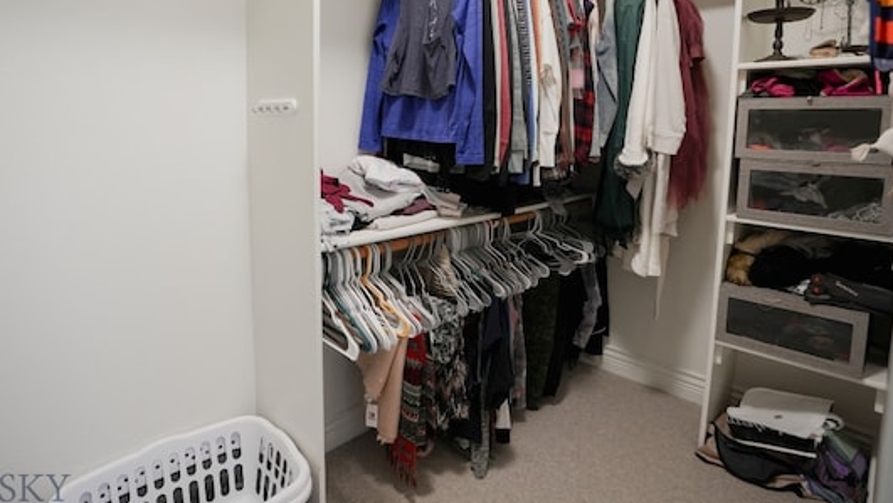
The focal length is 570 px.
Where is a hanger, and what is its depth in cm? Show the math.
Pixel: (345, 301)
Endpoints: (325, 254), (369, 352)
Span in the image = √((369 − 325)² + (352 − 254)²) = 107 px
Real span ≈ 29.8 cm
Depth = focal length × real span ÷ span in the image = 570 × 29.8 ÷ 107 = 158.7 cm
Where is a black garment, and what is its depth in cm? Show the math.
Pixel: (538, 335)
Endpoints: (533, 409), (547, 276)
Span in the image = √((547 − 533)² + (409 − 276)²) = 134 px
Real span ≈ 52.3 cm
Depth = focal length × real span ÷ span in the image = 570 × 52.3 ÷ 134 = 222.5 cm
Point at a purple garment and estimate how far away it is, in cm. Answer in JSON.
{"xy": [421, 110], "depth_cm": 180.2}
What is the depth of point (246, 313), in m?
1.782
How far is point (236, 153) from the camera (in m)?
1.727
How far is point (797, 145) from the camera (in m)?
1.869
